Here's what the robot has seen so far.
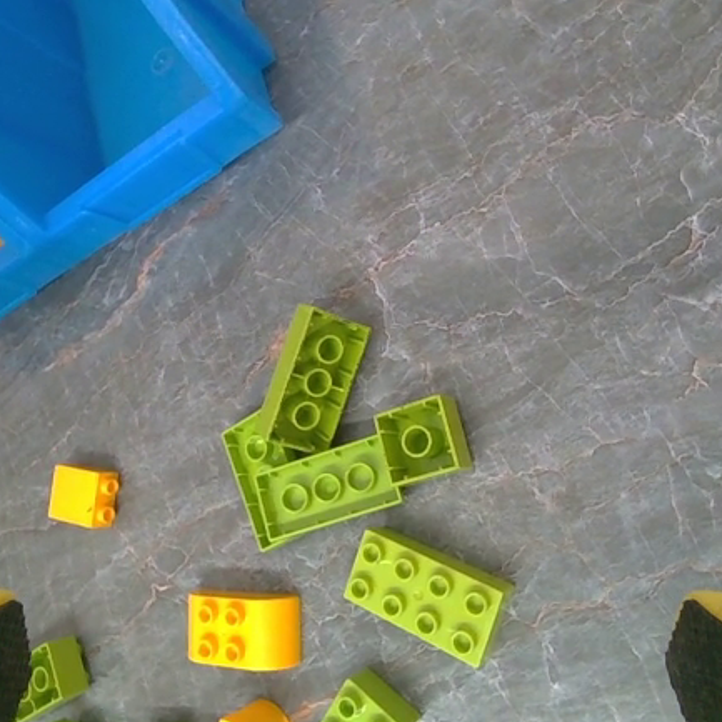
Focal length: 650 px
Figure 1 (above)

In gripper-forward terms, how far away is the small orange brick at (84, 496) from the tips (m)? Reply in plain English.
0.236 metres from the fingertips.
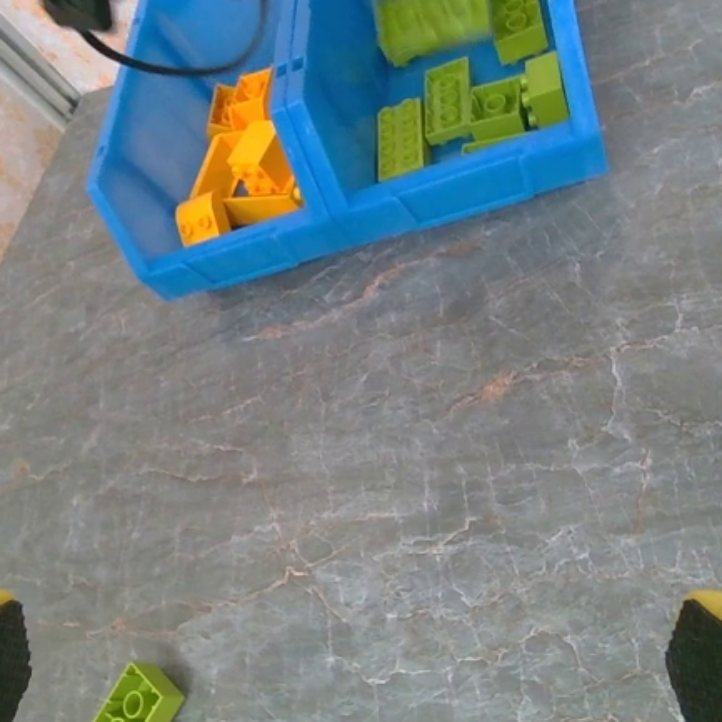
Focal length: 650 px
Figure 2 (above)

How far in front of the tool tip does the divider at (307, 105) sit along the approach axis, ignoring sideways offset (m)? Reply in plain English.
Close to 0.317 metres.
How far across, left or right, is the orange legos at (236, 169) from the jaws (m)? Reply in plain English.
0.078 metres to the left, more or less.
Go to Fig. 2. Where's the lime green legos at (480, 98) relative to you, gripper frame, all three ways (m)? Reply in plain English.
0.087 metres to the right, 0.049 metres up and 0.387 metres forward from the fingertips.
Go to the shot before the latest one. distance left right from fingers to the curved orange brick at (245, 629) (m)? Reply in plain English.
Probably 0.047 metres to the left.
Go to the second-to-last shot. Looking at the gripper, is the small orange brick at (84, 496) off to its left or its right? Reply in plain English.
I'd say left.
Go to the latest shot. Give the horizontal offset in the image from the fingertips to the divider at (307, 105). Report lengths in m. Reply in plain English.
About 0.021 metres to the left, I think.
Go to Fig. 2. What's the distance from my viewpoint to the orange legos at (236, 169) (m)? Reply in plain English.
Maybe 0.464 metres.
